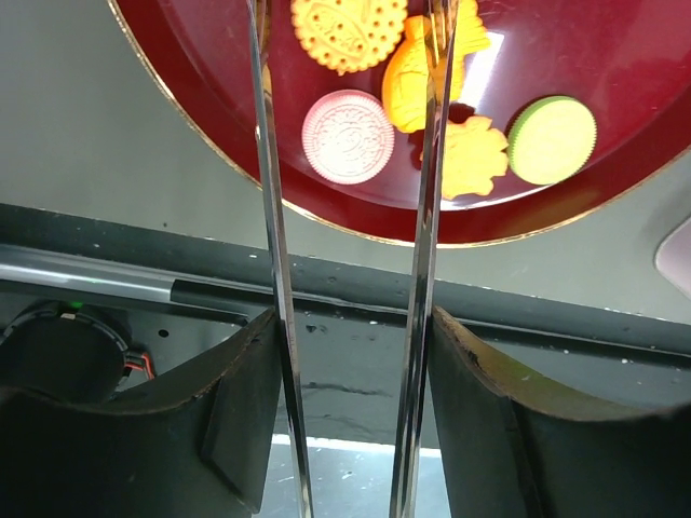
(1) is the green round near (552, 139) sitting to the left of the fingers? Write 1 for yes and 0 for no.
Solution: 0
(2) Compared to the pink round near (348, 136), does the green round near (552, 139) lie to the left or the right in this wrist-camera image?
Solution: right
(3) I need the green round near (552, 139) at the orange round near (348, 30). Do I move it left or right in the picture?
Solution: left
